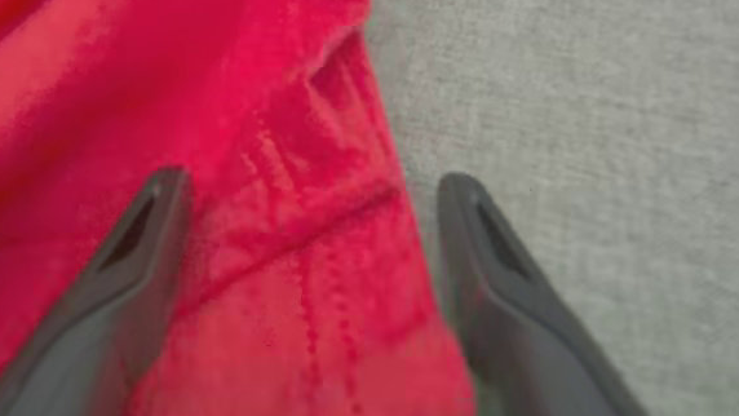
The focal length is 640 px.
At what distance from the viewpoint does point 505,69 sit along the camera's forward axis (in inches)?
5.52

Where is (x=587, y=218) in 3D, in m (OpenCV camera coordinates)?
(0.040, 0.002, 0.121)

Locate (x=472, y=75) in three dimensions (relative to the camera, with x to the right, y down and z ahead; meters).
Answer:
(0.022, -0.029, 0.139)

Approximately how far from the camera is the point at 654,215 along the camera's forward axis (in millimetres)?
123

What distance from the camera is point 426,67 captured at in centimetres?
13.9

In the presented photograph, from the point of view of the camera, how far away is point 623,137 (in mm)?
133

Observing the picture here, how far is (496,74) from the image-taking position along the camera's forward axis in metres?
0.139

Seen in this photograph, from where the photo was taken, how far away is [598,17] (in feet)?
0.500

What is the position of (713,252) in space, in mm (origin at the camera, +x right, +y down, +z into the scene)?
(61, 8, 120)

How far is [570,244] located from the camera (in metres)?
0.118

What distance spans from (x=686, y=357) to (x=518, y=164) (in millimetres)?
43

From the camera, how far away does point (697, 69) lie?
0.145m

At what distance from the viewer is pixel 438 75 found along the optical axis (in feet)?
0.452

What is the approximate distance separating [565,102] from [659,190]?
0.085ft
